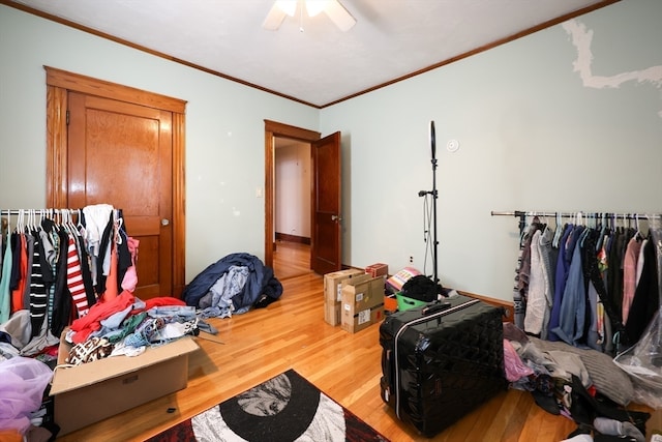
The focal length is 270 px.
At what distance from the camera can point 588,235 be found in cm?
195

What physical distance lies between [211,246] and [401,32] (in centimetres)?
286

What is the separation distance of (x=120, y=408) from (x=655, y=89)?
3.84m

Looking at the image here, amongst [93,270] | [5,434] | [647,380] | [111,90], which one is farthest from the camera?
[111,90]

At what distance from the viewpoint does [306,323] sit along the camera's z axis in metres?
2.48

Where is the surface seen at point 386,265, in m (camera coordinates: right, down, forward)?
(0.63, 0.51, 3.12)

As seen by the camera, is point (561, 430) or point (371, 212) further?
point (371, 212)

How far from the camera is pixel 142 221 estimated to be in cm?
267

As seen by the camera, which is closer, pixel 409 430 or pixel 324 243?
pixel 409 430

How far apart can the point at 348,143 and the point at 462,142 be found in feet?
5.24

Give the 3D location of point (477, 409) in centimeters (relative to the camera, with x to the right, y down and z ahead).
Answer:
(79, 101, 146)

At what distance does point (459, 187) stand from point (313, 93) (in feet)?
7.37

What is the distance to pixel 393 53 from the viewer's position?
2697mm

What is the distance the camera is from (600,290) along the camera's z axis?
185 centimetres

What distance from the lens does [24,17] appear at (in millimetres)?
2090

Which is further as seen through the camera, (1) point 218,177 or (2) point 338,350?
(1) point 218,177

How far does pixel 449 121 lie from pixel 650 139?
1443 mm

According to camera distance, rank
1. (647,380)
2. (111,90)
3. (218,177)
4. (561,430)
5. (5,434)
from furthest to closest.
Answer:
(218,177) → (111,90) → (647,380) → (561,430) → (5,434)

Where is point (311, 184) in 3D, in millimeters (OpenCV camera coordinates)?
(-297, -563, 4227)

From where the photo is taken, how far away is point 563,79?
86.0 inches

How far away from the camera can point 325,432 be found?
1.30 m

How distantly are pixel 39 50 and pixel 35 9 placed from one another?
288mm

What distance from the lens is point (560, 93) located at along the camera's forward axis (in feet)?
7.23
